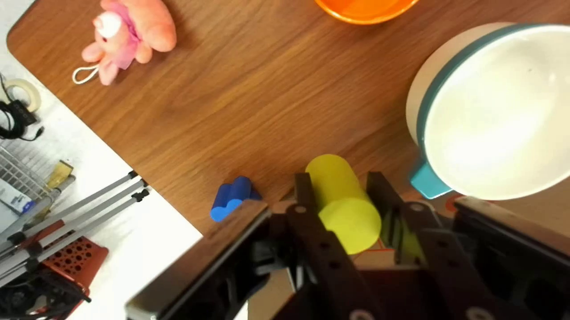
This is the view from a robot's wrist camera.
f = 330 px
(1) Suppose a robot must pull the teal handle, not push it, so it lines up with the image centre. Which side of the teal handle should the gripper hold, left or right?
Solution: left
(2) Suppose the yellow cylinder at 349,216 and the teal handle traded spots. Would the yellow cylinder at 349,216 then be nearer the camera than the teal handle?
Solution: no
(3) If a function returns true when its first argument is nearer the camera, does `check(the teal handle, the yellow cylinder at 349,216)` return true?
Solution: no
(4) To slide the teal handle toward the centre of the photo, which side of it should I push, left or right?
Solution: right
